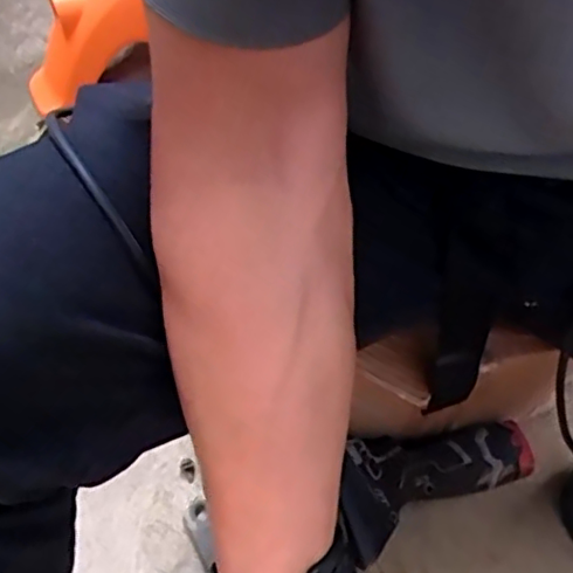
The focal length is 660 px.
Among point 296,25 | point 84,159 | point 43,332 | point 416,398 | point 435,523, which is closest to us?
point 296,25

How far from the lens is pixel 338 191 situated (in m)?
0.281

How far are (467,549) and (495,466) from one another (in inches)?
3.15

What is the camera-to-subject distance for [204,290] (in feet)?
0.845

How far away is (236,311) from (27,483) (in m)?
0.108

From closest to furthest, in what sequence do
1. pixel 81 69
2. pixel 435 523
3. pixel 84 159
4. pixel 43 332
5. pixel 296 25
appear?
1. pixel 296 25
2. pixel 43 332
3. pixel 84 159
4. pixel 435 523
5. pixel 81 69

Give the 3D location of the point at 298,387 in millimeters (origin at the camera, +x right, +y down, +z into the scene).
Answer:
(5, 41, 279)

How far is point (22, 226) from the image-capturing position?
0.250 m

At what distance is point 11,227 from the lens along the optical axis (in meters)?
0.248

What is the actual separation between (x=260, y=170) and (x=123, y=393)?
0.114 metres

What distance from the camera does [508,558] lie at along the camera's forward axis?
0.617m

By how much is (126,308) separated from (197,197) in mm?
60

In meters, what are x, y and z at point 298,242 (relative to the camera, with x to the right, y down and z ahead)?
(0.005, -0.018, 0.271)

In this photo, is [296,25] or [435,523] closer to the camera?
[296,25]

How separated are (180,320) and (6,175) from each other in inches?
3.85

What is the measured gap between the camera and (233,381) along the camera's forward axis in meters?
0.268

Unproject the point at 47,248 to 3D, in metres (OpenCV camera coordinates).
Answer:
(-0.093, -0.015, 0.252)

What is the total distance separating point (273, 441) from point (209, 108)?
0.448ft

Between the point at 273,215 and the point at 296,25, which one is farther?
the point at 273,215

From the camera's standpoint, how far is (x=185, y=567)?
0.616 m

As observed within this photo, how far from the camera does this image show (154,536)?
2.063 feet

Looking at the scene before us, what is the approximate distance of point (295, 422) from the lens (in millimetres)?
281

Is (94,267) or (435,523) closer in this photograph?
(94,267)
